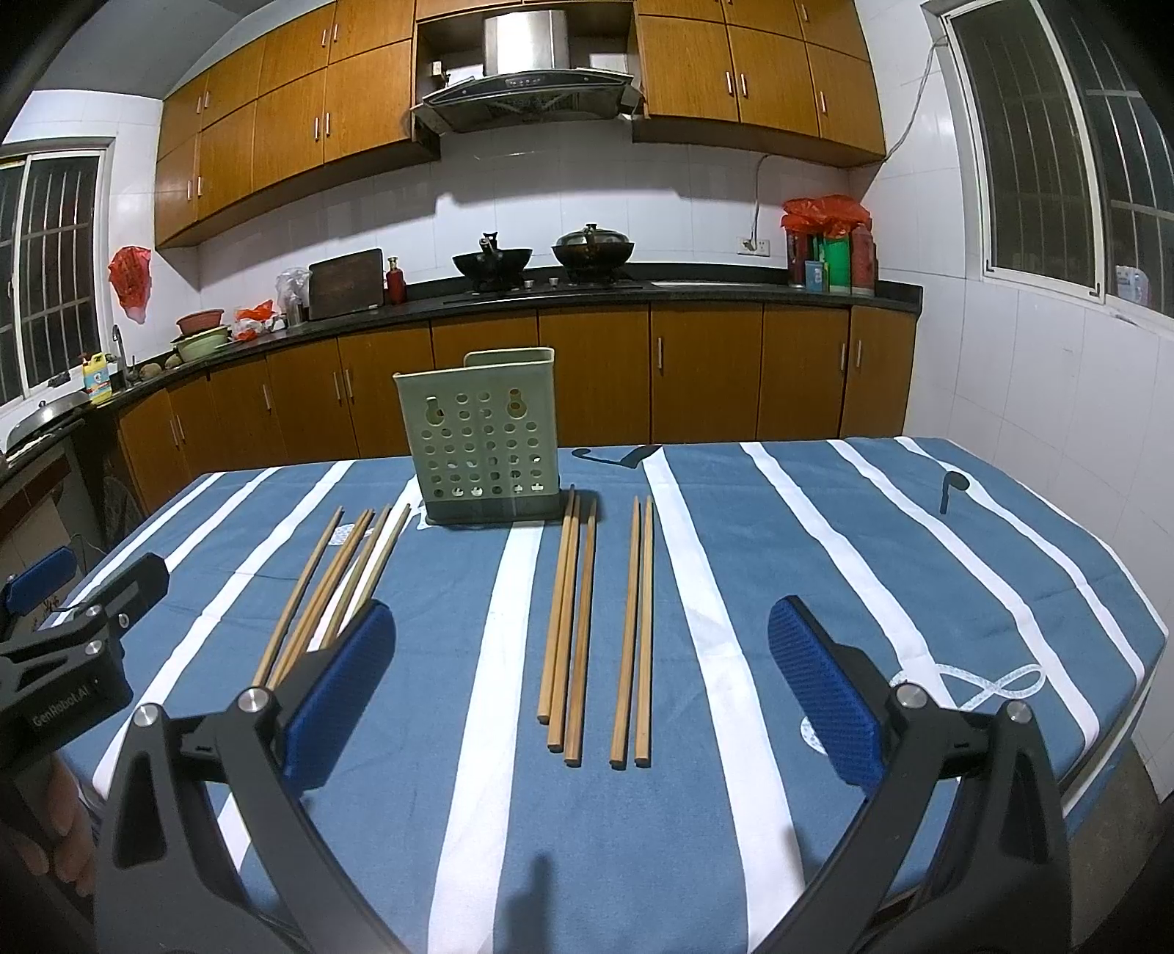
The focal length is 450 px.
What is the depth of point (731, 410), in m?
1.54
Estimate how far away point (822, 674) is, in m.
0.08
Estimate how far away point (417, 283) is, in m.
1.81
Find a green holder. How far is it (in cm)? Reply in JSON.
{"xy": [481, 441], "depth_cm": 35.7}
